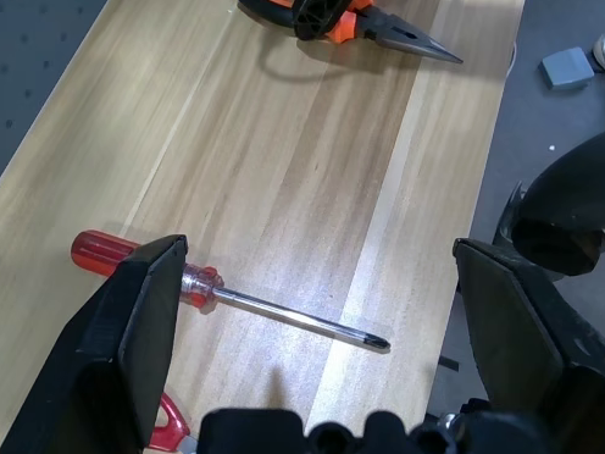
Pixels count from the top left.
Query: the depth at the point at column 33, row 132 (mm)?
Result: roughly 309 millimetres
Query: Is the point at column 510, row 397 nearer to the camera than the point at column 331, row 200, or the other way round?
Result: the point at column 510, row 397
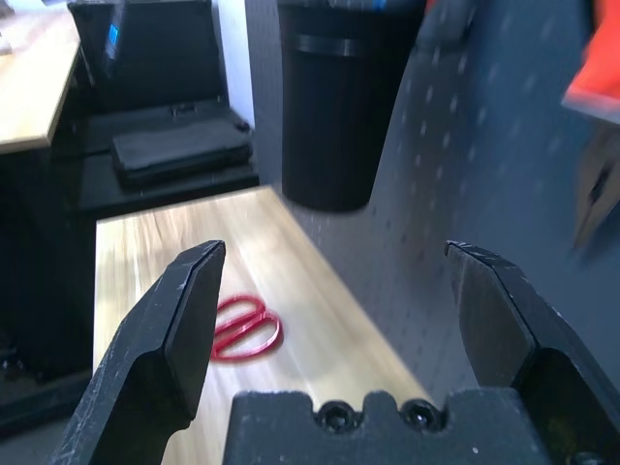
Query: the depth at the point at column 571, row 150 (mm)?
Result: roughly 184 millimetres
Query: Is the point at column 466, row 291 nearer to the camera than the point at column 355, row 201, or the other way round?
Result: the point at column 466, row 291
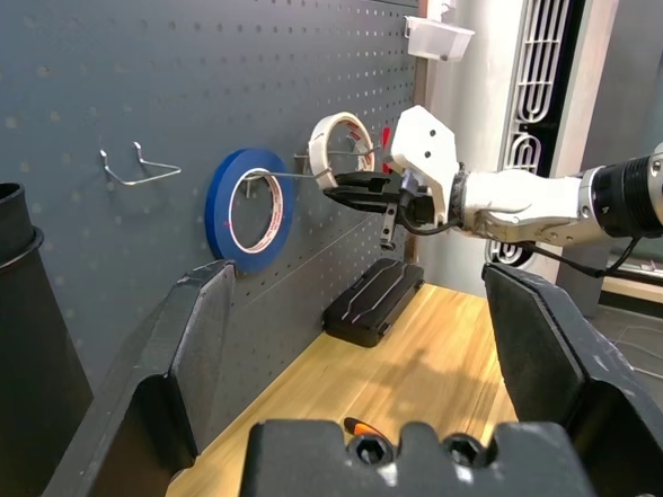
Query: the depth at the point at column 420, row 117 (mm)?
Result: roughly 345 millimetres
Query: Is the point at column 90, row 121 nearer to the camera than the point at column 62, row 402, or the other way round?
Result: the point at column 62, row 402
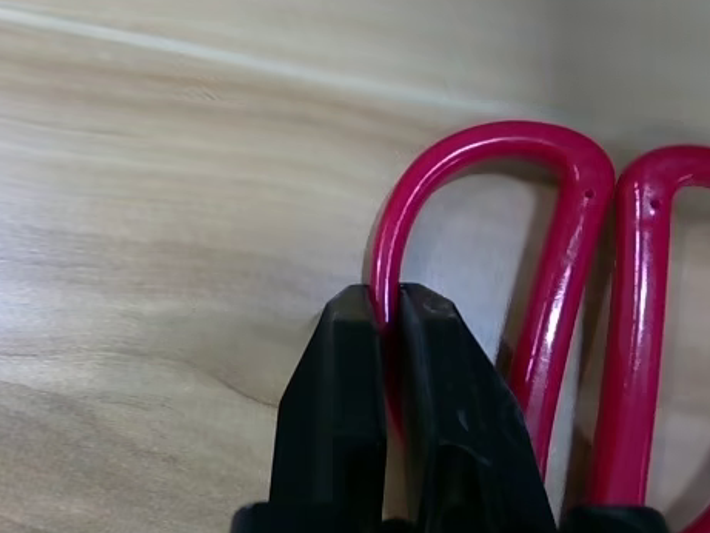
Query: the depth at the point at column 495, row 113 (mm)?
Result: roughly 133 millimetres
